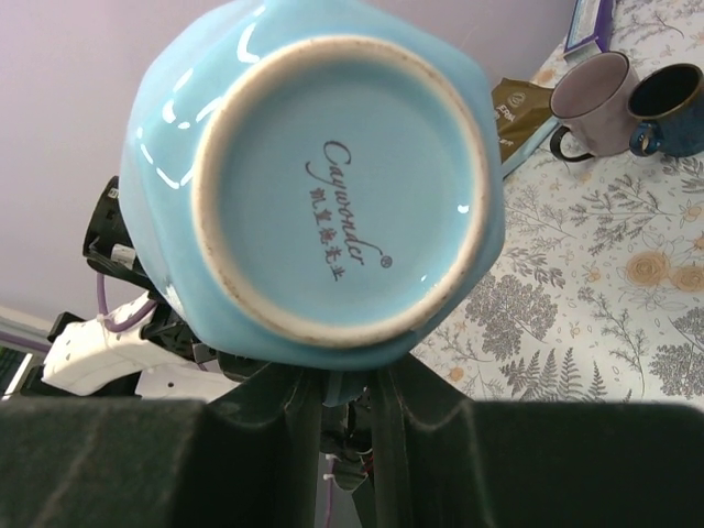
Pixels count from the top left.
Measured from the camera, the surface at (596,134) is 496 mm away.
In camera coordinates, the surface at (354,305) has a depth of 96 mm.
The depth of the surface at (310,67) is 83 mm.
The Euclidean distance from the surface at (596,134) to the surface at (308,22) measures 514 mm.
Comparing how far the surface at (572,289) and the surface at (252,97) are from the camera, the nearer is the surface at (252,97).
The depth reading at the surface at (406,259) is 98 mm.
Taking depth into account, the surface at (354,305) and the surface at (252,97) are 47 mm apart.
